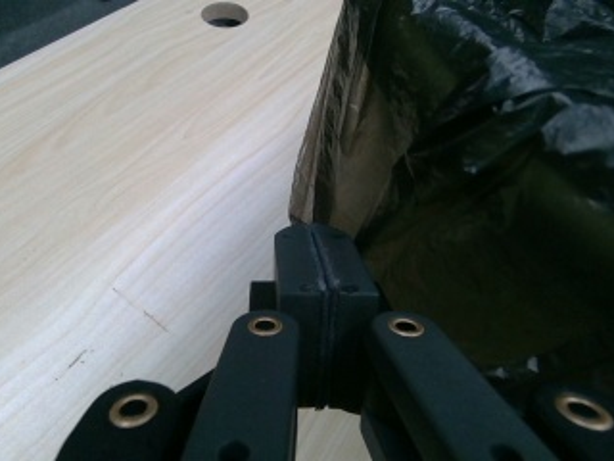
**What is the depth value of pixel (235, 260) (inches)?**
10.8 inches from the camera.

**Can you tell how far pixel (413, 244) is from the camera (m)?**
It's roughly 0.113 meters from the lens.

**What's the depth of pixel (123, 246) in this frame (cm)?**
About 26.8 centimeters.

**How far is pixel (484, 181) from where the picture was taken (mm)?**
89 millimeters.

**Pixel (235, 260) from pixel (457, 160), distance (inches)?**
8.0 inches or so.

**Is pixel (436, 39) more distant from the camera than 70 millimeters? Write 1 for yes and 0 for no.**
1

